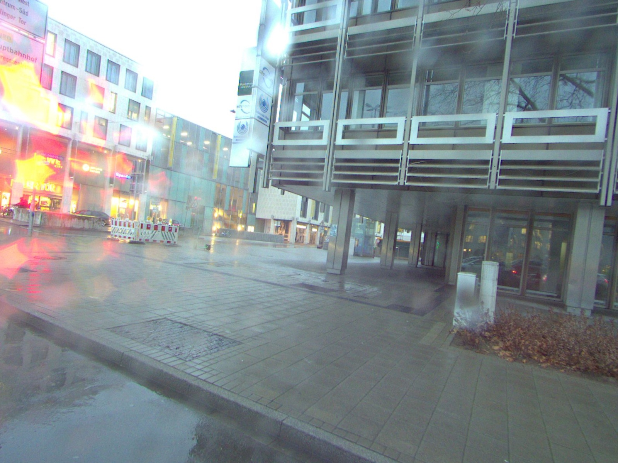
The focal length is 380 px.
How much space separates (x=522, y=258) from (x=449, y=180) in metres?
4.51

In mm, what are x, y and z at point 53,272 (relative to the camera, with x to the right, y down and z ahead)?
(-5696, 894, 8248)

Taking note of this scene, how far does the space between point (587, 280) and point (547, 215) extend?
3549 mm

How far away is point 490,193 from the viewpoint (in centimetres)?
1177

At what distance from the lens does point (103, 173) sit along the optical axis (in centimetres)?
5081

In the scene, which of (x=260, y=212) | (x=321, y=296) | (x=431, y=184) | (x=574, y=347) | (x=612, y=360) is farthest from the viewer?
(x=260, y=212)

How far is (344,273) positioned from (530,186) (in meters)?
6.69

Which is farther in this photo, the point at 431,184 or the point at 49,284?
the point at 431,184

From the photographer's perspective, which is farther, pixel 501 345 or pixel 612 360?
pixel 501 345

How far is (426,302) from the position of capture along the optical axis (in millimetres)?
10137

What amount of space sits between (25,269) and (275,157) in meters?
8.36

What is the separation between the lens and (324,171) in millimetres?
13071

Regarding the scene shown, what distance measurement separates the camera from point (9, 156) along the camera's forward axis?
41099 mm

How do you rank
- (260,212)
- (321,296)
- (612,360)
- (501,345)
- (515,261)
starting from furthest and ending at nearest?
(260,212) → (515,261) → (321,296) → (501,345) → (612,360)

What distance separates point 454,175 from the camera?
37.1 ft

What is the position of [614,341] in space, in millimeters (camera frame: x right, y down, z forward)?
(4647, 1616, 5968)

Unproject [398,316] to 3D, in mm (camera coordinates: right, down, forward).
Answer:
(1771, 1643, 7627)

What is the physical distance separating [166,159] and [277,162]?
50.2 meters

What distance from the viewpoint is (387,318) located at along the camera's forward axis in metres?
7.46

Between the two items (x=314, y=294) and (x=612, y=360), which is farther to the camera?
(x=314, y=294)

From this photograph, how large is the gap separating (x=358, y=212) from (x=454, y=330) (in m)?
17.0

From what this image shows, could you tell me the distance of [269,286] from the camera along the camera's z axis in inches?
379

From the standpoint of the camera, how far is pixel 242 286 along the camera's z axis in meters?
8.97
